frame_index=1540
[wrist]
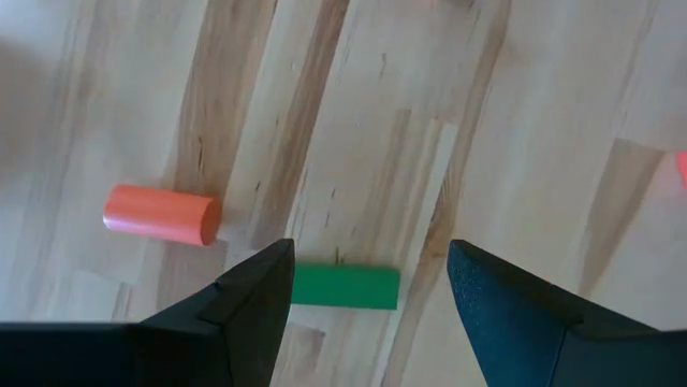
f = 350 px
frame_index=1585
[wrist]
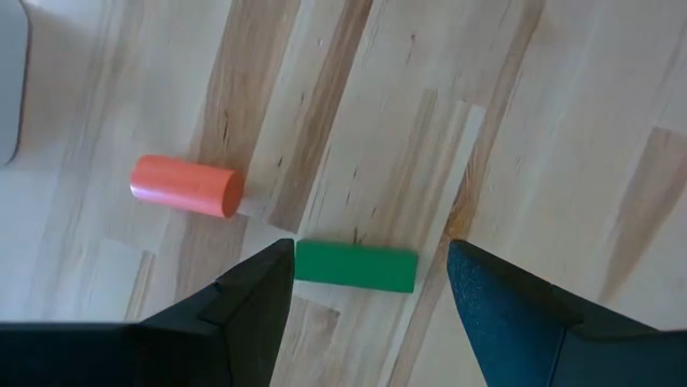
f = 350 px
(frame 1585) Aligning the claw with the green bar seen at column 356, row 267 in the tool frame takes 0.4 cm to the left and 5.8 cm down.
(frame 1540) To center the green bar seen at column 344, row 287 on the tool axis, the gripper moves 1.2 cm to the left and 7.0 cm down.
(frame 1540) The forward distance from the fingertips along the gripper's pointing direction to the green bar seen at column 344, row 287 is 8.5 cm.
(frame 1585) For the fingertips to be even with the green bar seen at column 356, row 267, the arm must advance 8.9 cm.
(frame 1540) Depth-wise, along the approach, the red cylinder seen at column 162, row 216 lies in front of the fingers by 9.2 cm.
